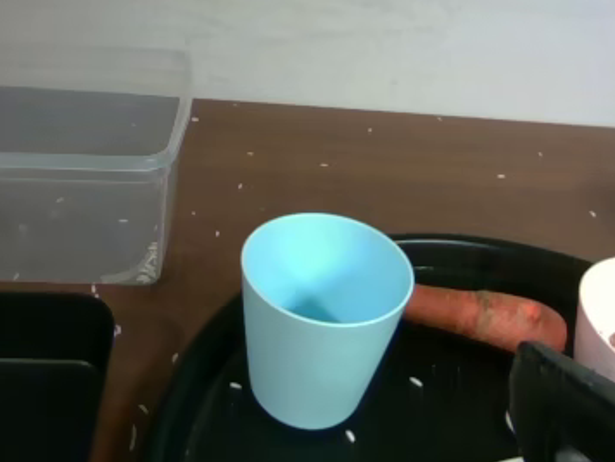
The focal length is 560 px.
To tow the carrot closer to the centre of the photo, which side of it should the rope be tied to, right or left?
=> left
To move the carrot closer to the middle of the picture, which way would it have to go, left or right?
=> left
